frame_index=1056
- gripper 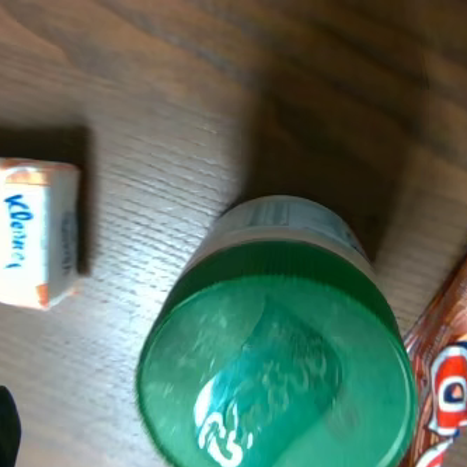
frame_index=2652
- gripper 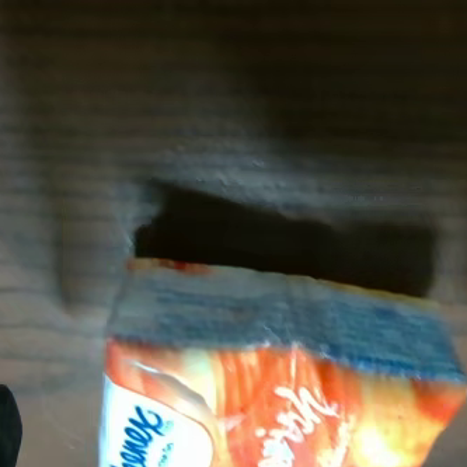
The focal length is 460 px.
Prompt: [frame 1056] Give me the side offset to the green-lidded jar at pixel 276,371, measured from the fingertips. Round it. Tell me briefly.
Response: Roughly 1 cm right for the green-lidded jar at pixel 276,371.

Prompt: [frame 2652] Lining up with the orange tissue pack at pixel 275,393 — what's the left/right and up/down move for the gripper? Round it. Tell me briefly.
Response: Jog 1 cm right and 1 cm up.

